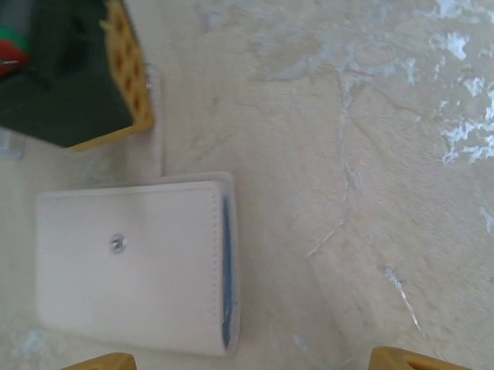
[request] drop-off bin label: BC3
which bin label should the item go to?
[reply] it should go to bin BC3.
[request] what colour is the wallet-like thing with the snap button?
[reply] white or off-white
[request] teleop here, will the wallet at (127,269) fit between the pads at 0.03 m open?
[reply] nope
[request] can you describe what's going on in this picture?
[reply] a pale wallet-like case with a round metal snap lies on a beige, marbled surface with white streaks. a dark green boxy object with a yellow side is at the top left, partly cut off. the tips of two orange-yellow gripper fingers show along the bottom edge.
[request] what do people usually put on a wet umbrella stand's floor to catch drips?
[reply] a tray or mat
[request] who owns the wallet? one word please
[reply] unknown
